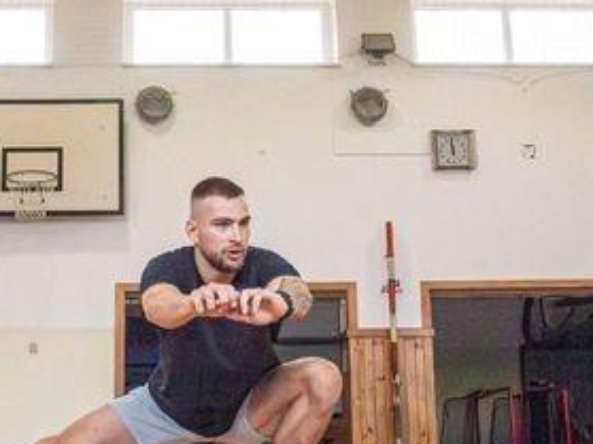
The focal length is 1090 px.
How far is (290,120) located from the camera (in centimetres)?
993

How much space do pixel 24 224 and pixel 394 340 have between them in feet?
11.2

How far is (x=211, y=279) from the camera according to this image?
392cm

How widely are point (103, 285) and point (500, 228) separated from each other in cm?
359

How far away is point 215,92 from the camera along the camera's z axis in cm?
994

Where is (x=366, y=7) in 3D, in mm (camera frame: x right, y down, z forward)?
(654, -2012, 10219)

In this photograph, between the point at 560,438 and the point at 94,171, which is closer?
the point at 94,171

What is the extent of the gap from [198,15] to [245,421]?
682 centimetres

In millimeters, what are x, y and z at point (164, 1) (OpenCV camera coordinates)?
(-1239, -2077, 10177)

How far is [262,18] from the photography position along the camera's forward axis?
1032 cm

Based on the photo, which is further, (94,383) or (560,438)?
(560,438)

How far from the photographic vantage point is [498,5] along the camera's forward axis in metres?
10.6

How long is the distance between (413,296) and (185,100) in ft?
8.85

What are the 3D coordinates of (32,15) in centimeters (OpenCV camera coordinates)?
(-247, -193, 1011)

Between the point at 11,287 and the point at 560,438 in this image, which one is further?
the point at 560,438

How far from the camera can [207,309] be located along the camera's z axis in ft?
10.3

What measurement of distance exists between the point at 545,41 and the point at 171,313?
310 inches

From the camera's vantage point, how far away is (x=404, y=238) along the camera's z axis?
32.1ft

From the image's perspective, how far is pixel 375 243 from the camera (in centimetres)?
976

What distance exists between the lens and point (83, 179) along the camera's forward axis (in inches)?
374

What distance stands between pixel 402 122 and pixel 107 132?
8.80 ft
